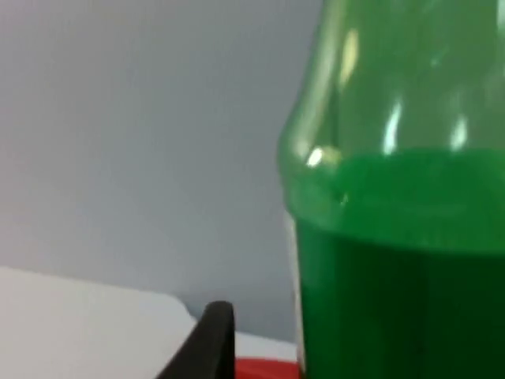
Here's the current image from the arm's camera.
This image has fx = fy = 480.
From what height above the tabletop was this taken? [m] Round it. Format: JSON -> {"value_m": 0.19}
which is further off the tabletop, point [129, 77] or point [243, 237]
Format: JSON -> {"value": "point [129, 77]"}
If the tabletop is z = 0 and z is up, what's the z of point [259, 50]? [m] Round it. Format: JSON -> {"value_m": 0.18}
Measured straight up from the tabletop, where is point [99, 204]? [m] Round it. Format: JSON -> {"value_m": 0.08}
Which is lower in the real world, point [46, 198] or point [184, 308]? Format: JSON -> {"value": "point [184, 308]"}
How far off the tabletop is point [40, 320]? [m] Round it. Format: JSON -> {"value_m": 0.00}
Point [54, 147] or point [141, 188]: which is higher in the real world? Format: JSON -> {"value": "point [54, 147]"}
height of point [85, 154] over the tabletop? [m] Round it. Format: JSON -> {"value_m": 0.12}
